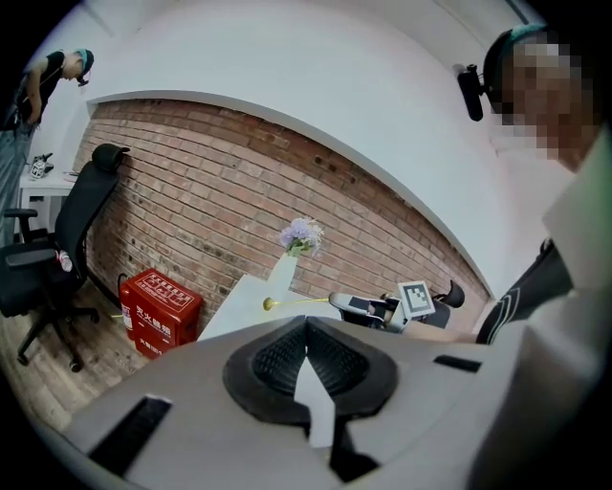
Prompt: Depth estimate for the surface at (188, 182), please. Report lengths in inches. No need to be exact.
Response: 22 inches

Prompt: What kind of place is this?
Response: It is an indoor room with a brick-patterned lower wall and a wood-look floor.

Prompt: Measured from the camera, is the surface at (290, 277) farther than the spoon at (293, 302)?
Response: no

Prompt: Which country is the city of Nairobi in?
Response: Nairobi is in Kenya.

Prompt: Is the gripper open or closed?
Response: The gripper looks closed, with its two dark fingers together.

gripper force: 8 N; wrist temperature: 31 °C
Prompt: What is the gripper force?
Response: 8 N

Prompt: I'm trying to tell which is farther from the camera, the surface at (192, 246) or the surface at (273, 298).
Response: the surface at (192, 246)

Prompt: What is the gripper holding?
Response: Nothing that can be seen

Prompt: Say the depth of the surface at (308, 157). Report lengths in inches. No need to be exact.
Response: 24 inches

